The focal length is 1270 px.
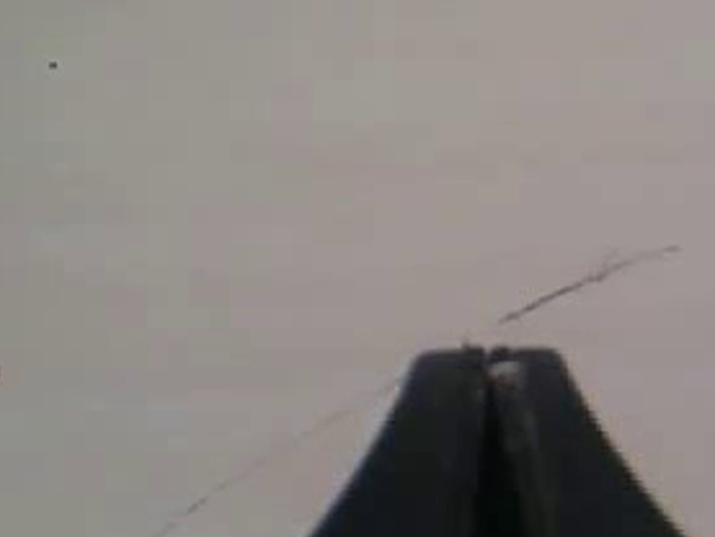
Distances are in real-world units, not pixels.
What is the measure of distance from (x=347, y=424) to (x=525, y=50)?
7.75 inches

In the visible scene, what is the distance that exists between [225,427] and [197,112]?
0.16 metres

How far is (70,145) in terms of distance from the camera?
479mm

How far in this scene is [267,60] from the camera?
1.669 feet

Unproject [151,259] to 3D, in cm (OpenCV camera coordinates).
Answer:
(-6.7, -0.4, 42.3)

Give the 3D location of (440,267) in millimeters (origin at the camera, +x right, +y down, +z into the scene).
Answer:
(26, 0, 402)

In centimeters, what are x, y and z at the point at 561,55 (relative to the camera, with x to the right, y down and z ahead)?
(7.9, -8.2, 48.5)

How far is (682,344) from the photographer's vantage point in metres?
0.36

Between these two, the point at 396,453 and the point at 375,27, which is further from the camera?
the point at 375,27

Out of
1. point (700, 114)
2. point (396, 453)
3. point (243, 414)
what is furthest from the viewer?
point (700, 114)

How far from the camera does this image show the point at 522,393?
0.11 m

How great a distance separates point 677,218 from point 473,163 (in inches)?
2.97

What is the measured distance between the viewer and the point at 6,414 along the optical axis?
0.38 meters

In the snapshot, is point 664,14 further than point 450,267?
Yes

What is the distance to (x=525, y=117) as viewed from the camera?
0.46 m

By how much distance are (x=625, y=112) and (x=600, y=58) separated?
0.04m

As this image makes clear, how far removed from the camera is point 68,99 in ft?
1.66

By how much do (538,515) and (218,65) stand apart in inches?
17.25

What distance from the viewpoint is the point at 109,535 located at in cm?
34.3

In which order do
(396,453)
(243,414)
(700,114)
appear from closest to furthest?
(396,453), (243,414), (700,114)

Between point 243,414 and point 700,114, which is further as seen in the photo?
point 700,114

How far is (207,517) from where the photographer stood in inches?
13.48

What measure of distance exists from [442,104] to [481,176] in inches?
1.93
